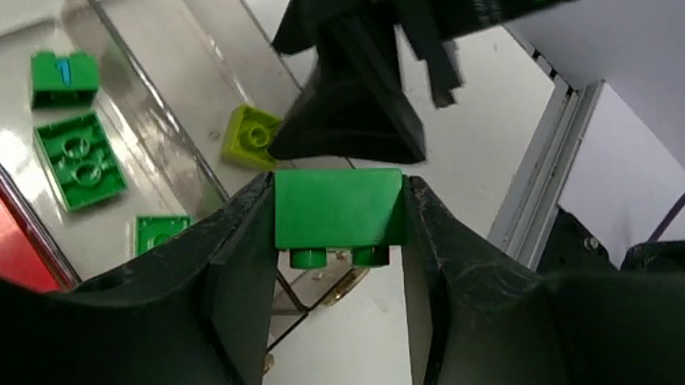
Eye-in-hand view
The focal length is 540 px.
[request] What depth does the camera see the green brick at pixel <81, 163> at? Report lengths in metres. Roughly is fine.
[reply] The camera is 0.28 metres from the green brick at pixel <81, 163>.
[request] Looking at this picture, how long is the green brick at pixel <81, 163>? Report lengths in metres. Roughly is fine.
[reply] I'd say 0.05 metres.
